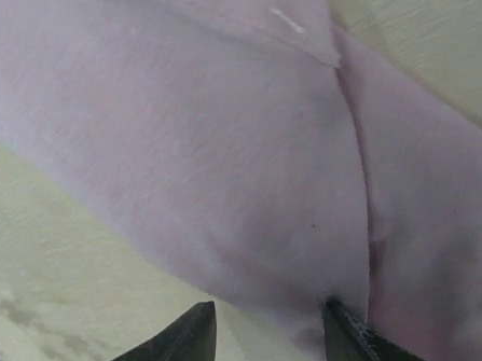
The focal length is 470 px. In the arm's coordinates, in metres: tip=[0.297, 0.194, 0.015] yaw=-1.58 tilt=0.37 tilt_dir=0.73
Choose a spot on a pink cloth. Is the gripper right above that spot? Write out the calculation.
Pink cloth: at (165, 73)
Spot straight below the gripper: (276, 293)
Error right in the picture ≈ -0.033 m
Error up in the picture ≈ 0.070 m
Picture right, in the arm's axes = (cos(yaw), sin(yaw)) = (cos(-1.58), sin(-1.58)) = (-0.009, -1.000)
Picture up, in the arm's axes = (-sin(yaw), cos(yaw)) = (1.000, -0.009)
Move = error right × picture right + error up × picture up = -0.033 × (-0.009, -1.000) + 0.070 × (1.000, -0.009) = (0.070, 0.032) m
Target = tip + move = (0.297, 0.194) + (0.070, 0.032) = (0.367, 0.226) m
Length of the move = √(0.070² + 0.032²) = 0.077 m
Lined up (within 0.02 m)? 0.077 ≥ 0.02, so no
